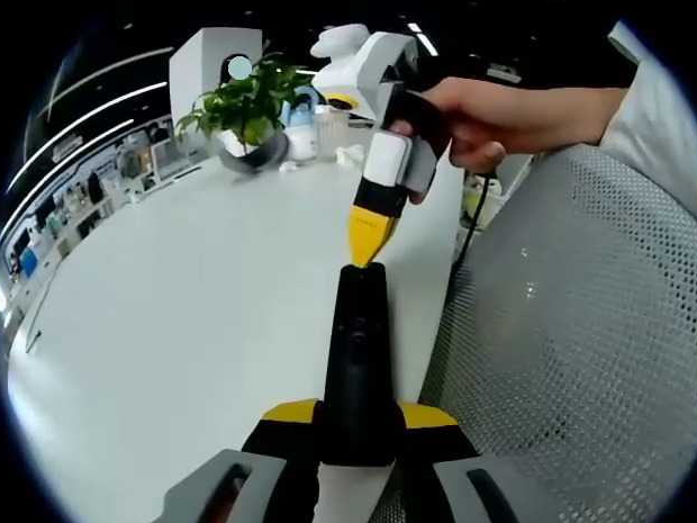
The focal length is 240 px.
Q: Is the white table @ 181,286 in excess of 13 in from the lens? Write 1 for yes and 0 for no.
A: 0
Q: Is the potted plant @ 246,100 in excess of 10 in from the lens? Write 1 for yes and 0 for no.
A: 1
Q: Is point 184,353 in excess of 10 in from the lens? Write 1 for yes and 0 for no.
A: 0
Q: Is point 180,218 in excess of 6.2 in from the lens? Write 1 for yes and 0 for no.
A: 1
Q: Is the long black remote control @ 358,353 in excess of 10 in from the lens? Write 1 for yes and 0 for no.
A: 0
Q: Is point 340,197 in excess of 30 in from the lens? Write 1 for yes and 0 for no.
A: 0
